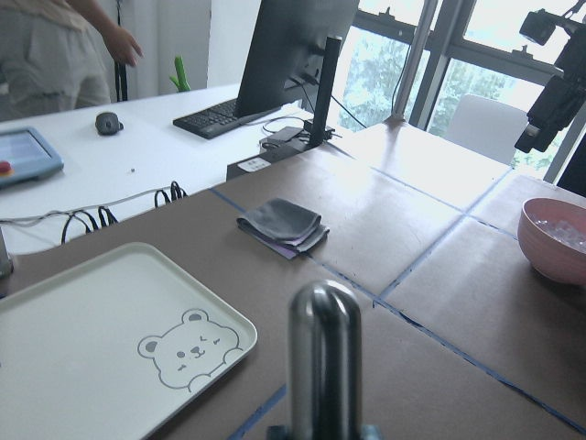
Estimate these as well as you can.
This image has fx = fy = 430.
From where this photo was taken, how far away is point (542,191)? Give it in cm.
Roughly 111.9 cm from the viewpoint.
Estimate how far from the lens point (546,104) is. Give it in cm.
The camera is 54.9 cm from point (546,104).
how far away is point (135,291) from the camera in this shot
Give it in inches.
The depth is 23.3 in.
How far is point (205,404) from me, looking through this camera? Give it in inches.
18.5 in from the camera.
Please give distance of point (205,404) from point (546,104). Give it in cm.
I get 55.8 cm.
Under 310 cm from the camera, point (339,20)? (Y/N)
Y
